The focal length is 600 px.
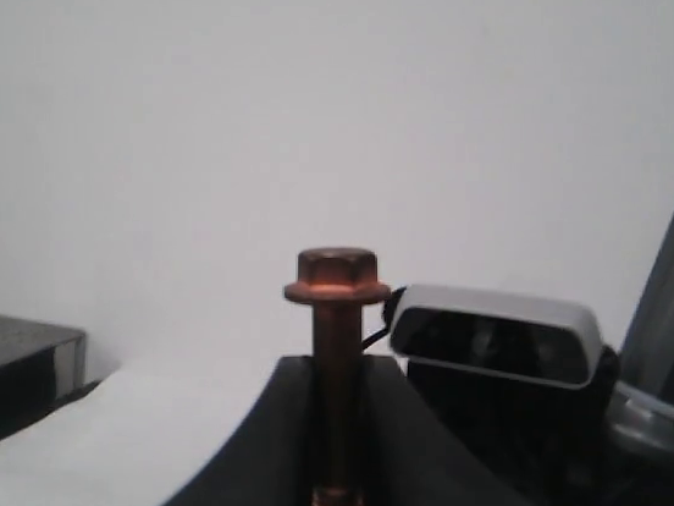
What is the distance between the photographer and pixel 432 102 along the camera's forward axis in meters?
0.678

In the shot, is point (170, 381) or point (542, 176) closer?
point (542, 176)

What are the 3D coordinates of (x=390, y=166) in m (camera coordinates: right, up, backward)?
(0.062, 0.100, -0.697)

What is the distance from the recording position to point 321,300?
0.106 metres

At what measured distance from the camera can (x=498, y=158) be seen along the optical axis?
0.673 metres

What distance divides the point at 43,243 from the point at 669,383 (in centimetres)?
75.1

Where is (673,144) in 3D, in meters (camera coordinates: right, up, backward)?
(0.350, 0.113, -0.635)

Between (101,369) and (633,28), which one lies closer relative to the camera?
(633,28)

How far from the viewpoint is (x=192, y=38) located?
0.718m

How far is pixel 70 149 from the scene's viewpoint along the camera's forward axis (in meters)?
0.771

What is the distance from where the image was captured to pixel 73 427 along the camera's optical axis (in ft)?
2.125

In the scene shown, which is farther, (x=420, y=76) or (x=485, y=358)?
(x=420, y=76)

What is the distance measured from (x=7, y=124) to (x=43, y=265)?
0.190 m

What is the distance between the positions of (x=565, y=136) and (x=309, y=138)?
0.286 m

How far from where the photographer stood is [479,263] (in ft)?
2.266

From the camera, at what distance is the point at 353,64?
0.688m

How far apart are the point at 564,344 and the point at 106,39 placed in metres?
0.712
